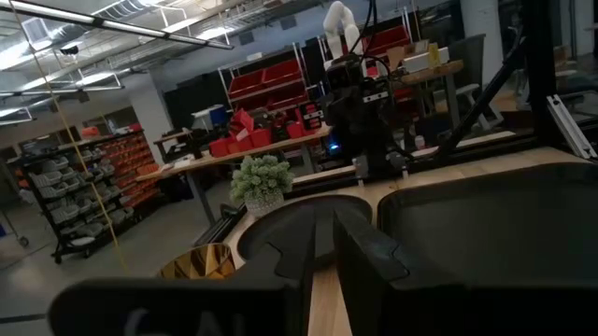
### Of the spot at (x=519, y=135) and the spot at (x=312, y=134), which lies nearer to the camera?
From the camera's viewpoint, the closer of the spot at (x=519, y=135) and the spot at (x=312, y=134) is the spot at (x=519, y=135).

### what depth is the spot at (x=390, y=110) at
From the viewpoint of this photo, the spot at (x=390, y=110) is 58.6 cm away.

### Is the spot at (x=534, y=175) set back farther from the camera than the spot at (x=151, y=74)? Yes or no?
no

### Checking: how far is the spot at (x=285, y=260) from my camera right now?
Seen from the camera, the spot at (x=285, y=260) lies at a depth of 6.6 cm.

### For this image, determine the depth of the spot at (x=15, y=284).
In camera coordinates, the spot at (x=15, y=284) has a depth of 320.5 cm.

